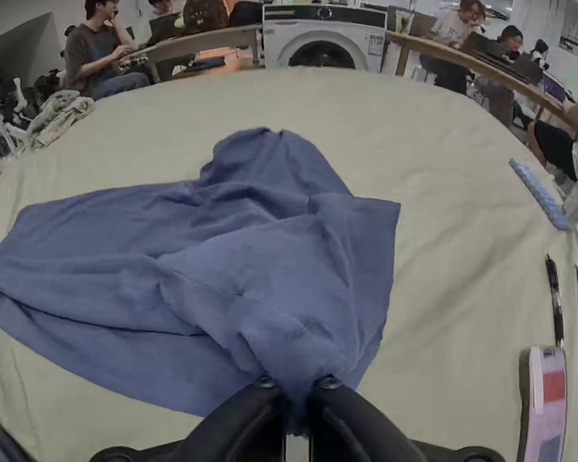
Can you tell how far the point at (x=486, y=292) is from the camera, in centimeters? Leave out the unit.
19.1
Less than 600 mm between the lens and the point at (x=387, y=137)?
Yes
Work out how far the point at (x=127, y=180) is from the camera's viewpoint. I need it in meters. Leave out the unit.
0.326
